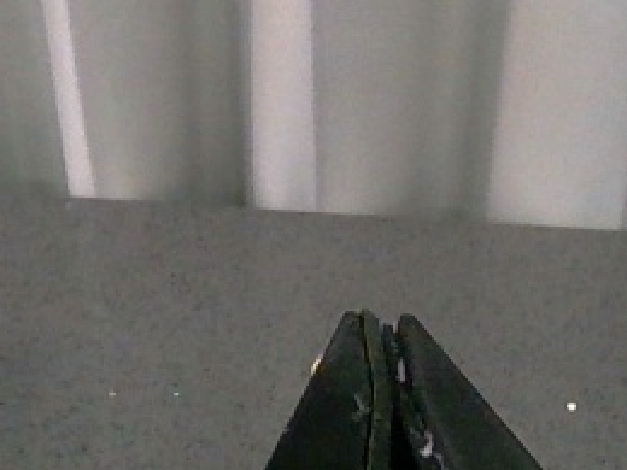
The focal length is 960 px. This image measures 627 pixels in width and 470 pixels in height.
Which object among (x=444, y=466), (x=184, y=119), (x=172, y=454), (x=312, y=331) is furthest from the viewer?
(x=184, y=119)

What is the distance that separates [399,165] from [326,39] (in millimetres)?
114

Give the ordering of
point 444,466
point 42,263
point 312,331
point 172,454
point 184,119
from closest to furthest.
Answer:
point 444,466 < point 172,454 < point 312,331 < point 42,263 < point 184,119

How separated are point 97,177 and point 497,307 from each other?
285 millimetres

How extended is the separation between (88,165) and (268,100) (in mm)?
138

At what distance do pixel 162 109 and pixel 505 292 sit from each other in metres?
0.26

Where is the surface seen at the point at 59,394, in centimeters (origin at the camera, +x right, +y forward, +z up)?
(-13.4, 51.3, -8.3)

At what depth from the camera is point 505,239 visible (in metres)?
0.64

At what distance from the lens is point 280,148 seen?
2.102 feet

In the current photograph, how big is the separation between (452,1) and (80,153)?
270 millimetres

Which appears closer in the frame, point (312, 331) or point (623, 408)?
point (623, 408)

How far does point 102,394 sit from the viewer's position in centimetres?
51.4

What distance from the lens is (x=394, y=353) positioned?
0.304ft

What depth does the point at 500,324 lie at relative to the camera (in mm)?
566

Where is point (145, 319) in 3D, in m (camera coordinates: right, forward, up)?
(-0.098, 0.566, -0.048)

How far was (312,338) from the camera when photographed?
1.818 feet

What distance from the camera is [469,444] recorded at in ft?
0.26

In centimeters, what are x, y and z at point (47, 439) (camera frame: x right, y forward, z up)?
(-13.3, 48.5, -10.1)

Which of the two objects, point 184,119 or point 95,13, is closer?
point 95,13

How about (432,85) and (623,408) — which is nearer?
(623,408)

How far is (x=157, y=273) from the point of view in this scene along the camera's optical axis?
23.66 inches

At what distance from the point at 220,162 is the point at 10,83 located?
0.16 meters

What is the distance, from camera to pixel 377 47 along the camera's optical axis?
59.6 cm
